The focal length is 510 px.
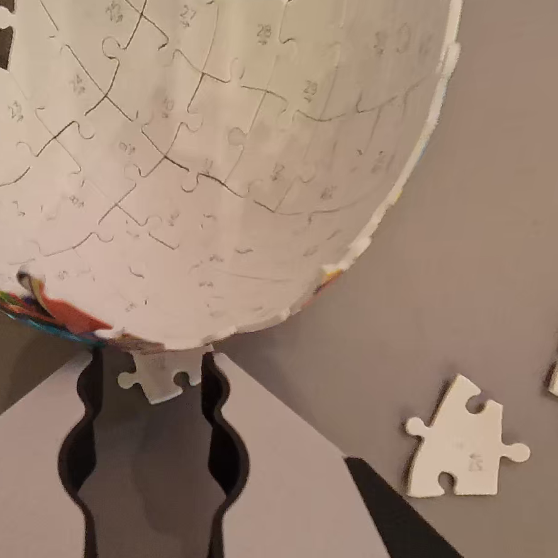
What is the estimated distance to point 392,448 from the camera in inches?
6.58

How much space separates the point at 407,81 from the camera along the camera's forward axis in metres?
0.134

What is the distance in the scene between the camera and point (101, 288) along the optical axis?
0.475 ft

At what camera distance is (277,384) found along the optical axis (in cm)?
17.1

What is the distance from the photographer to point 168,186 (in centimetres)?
17.0

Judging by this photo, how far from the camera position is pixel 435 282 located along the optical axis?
0.189 metres

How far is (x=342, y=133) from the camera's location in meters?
0.148

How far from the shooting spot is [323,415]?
0.169 m
